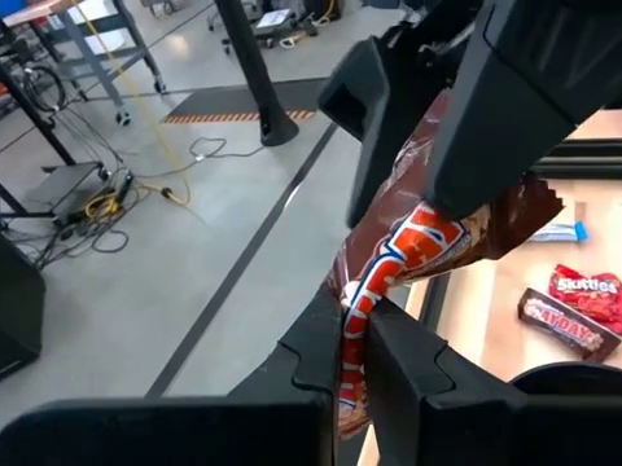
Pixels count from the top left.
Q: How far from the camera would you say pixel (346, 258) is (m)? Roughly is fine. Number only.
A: 0.10
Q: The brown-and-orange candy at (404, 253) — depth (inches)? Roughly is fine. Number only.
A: 4
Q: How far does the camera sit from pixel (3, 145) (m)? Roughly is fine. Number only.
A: 3.80
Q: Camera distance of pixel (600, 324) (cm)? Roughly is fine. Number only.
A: 44
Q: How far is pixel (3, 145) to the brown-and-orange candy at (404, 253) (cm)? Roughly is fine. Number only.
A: 472
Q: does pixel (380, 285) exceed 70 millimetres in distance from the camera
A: Yes
